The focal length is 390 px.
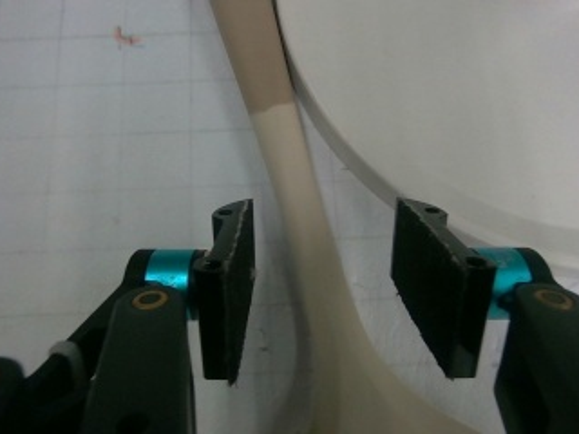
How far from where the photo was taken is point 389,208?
0.125m

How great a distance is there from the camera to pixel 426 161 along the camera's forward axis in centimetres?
11.7

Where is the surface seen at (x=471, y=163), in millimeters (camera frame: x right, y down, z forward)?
(54, -16, 117)

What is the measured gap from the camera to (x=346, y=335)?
0.115 metres

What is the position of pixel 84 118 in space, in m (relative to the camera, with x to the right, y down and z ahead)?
(-0.068, -0.033, 0.129)

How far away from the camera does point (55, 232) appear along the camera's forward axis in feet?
0.394

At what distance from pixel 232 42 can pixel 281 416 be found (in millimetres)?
118

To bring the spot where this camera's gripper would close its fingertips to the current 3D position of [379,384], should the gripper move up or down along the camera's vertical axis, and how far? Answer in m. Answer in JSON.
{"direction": "down", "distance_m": 0.039}

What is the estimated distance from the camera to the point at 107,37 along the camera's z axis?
136 mm

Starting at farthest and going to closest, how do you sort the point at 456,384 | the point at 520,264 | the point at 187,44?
the point at 187,44 > the point at 456,384 > the point at 520,264

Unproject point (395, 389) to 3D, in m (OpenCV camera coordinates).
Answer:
(0.030, 0.049, 0.112)

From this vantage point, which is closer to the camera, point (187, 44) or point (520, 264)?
point (520, 264)

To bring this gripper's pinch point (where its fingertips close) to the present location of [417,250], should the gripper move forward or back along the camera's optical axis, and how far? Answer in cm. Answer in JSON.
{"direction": "back", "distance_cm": 3.0}

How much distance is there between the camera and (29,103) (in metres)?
0.129

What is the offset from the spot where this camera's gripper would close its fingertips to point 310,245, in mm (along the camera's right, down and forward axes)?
(-1, 0, 7)

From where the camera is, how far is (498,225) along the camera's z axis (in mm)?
113

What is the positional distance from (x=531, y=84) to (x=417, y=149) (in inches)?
1.71

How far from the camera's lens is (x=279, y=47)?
12.8 centimetres

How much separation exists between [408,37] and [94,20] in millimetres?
108

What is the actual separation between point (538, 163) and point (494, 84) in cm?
2.8

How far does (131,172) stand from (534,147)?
4.92 inches

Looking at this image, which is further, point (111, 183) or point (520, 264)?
point (111, 183)

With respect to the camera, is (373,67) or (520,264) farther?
(373,67)

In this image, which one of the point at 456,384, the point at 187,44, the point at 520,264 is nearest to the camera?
the point at 520,264

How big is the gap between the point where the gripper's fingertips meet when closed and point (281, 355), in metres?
0.033

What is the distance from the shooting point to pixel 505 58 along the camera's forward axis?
125 mm

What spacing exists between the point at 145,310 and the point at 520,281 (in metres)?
0.066
